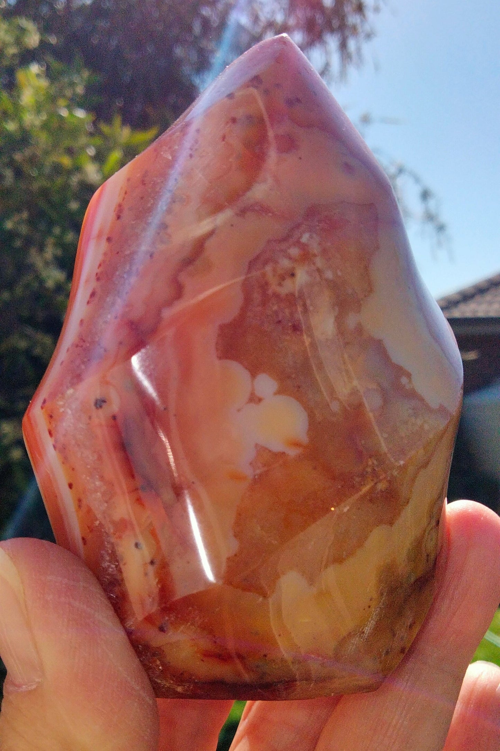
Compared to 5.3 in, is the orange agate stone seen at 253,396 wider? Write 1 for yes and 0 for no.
0
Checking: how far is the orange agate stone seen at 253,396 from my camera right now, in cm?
10.9 cm
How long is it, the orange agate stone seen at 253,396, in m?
0.098 m
